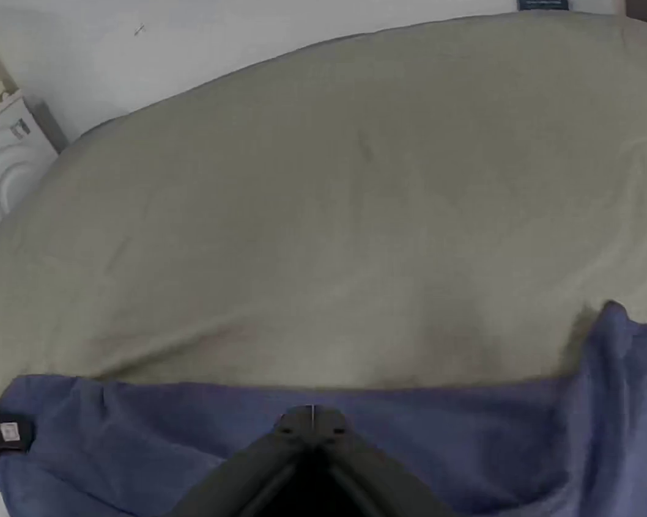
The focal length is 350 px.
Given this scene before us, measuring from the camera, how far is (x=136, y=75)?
3.395 ft

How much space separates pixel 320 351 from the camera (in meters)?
0.237

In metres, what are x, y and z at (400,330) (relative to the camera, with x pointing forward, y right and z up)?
(0.230, 0.052, -0.049)

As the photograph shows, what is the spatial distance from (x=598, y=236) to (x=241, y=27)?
1.093m

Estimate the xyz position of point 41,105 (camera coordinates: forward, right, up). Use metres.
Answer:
(1.110, -1.249, 0.684)

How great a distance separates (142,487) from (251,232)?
0.249 metres

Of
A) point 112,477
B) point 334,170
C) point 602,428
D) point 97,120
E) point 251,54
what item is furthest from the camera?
point 97,120

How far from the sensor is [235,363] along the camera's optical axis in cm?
24.8

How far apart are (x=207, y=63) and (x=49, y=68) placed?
0.748m

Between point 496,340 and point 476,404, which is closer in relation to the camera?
point 476,404

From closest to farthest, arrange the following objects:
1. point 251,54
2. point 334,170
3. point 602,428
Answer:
point 602,428 < point 334,170 < point 251,54

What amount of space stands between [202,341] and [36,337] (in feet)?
0.944

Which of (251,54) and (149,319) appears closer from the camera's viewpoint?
(149,319)

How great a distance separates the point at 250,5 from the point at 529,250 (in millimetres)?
1051

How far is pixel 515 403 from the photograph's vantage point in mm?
172

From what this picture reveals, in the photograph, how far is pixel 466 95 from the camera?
0.419 m

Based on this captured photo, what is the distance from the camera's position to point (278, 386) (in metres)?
0.227

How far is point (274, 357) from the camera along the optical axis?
0.243 metres

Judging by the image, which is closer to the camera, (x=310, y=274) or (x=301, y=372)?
(x=301, y=372)

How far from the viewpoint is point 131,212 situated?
0.467 meters

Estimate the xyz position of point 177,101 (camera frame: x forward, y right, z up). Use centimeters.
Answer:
(91.2, -43.4, 46.9)

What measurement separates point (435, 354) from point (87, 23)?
57.33 inches

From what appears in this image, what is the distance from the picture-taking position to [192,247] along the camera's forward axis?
0.358 m
